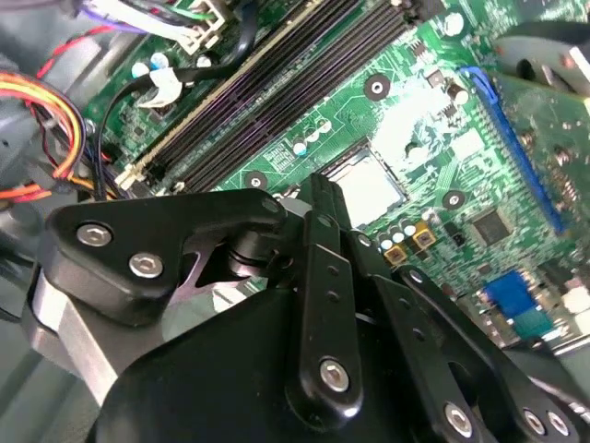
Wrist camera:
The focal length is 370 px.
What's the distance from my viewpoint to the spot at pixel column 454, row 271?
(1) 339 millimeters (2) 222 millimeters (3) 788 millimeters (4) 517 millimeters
(2) 222 millimeters

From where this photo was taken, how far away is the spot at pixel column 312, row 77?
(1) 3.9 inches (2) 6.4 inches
(2) 6.4 inches

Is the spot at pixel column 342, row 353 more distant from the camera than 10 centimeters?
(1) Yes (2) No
(2) No

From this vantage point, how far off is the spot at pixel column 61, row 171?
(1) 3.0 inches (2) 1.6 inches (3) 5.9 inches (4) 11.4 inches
(3) 5.9 inches

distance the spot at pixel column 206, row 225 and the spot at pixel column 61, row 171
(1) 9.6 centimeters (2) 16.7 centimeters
(1) 9.6 centimeters

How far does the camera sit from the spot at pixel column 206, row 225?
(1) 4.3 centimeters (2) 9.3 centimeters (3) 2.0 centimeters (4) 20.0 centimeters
(2) 9.3 centimeters

